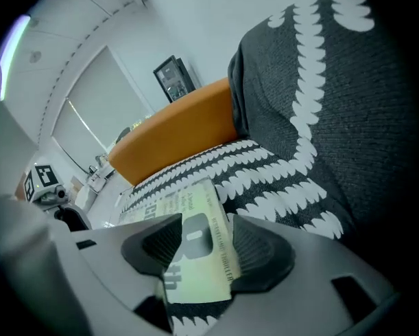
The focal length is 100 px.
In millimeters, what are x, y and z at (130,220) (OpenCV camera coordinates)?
(-169, 113, 175)

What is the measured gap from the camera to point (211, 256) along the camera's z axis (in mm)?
93

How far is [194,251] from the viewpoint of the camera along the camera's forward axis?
104 millimetres

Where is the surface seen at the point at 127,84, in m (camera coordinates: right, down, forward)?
(-1.651, -1.656, 1.399)

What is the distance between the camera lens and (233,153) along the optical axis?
0.889 feet

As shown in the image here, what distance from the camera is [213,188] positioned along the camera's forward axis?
162 mm

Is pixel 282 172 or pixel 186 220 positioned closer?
pixel 186 220

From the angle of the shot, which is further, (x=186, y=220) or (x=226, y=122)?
(x=226, y=122)

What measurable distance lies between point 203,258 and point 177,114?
32.6 cm

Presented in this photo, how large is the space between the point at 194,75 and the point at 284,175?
5.442ft

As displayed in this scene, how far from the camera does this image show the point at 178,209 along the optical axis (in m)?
0.158

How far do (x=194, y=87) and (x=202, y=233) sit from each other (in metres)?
1.541

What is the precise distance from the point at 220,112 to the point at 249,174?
21.4cm

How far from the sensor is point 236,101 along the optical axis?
0.853 feet

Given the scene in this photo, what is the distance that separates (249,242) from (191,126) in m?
0.311

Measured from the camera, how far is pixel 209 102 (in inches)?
10.65

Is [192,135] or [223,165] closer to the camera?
[223,165]

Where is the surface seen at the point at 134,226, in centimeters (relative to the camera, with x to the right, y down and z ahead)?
(-6.5, 5.0, 7.1)

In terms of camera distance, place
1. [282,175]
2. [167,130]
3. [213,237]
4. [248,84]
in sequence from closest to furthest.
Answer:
[213,237] < [282,175] < [248,84] < [167,130]

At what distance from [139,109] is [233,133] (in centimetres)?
241.6

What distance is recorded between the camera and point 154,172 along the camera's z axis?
38.1cm

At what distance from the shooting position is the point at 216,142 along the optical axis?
354mm

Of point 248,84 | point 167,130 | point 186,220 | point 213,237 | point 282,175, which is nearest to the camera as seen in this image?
point 213,237
